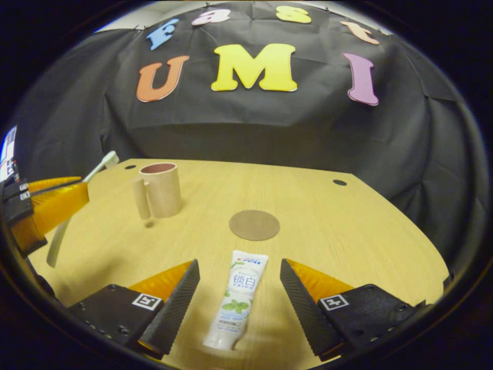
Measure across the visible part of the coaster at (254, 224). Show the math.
Real size: about 9.2 cm
Opposite edges: (229, 225), (280, 225)
Size in pixels = 280 - 229 = 51 px
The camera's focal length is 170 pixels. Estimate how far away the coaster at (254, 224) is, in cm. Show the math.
Depth = focal length * real size / size in pixels = 170 * 9.2 / 51 = 30.7 cm
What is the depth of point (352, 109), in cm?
46.1
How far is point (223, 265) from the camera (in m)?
0.201
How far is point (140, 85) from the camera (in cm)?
56.1
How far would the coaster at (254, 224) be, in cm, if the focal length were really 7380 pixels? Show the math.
Depth = focal length * real size / size in pixels = 7380 * 9.2 / 51 = 1331.3 cm
